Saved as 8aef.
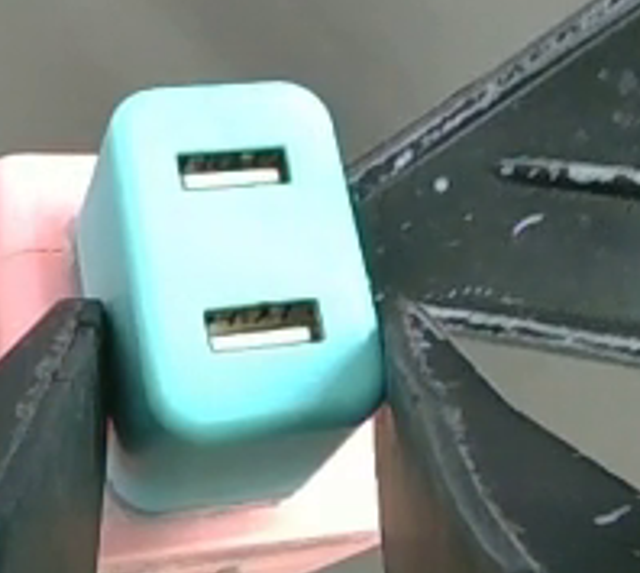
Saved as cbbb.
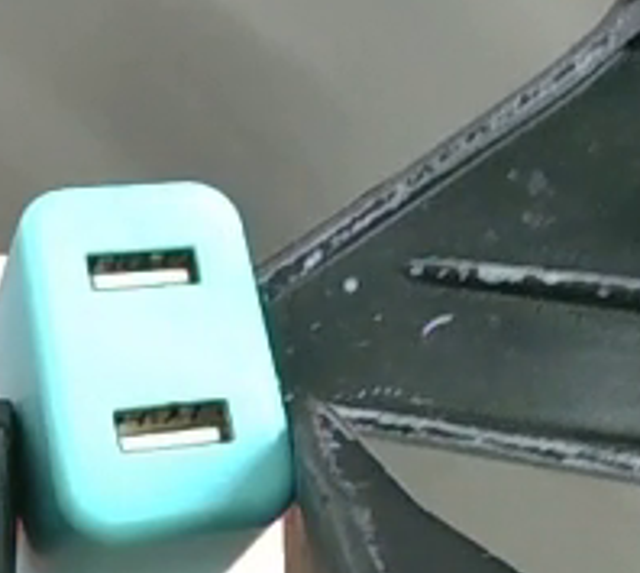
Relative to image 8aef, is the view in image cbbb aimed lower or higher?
higher
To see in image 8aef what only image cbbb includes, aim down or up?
up
